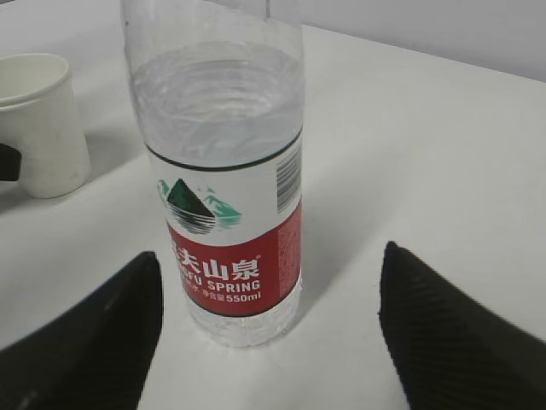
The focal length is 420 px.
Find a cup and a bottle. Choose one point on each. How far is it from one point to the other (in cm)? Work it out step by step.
Cup: at (40, 127), depth ≈ 29.2 cm
Bottle: at (215, 66), depth ≈ 13.5 cm
Difference in the image plane ≈ 14.3 cm
Depth difference = 29.2 - 13.5 = 15.7 cm
Straight-line distance = sqrt(difference in the image plane^2 + depth difference^2) = sqrt(14.3^2 + 15.7^2) = 21.2 cm
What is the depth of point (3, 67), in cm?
31.0
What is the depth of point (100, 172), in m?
0.351
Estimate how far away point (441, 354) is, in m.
0.084
